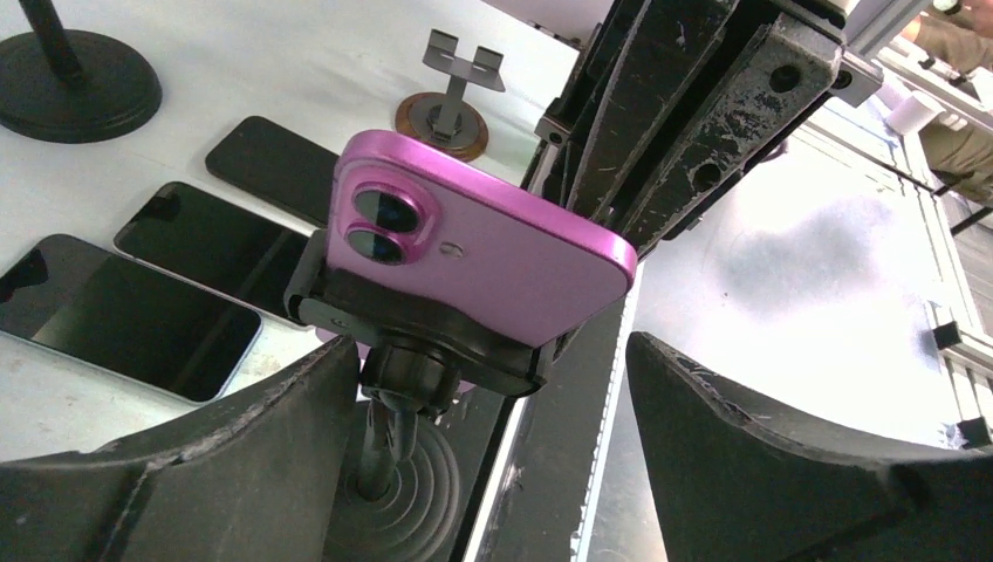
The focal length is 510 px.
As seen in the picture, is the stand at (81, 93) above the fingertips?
Yes.
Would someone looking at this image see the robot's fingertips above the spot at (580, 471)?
Yes.
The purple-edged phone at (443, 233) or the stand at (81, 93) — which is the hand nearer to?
The purple-edged phone.
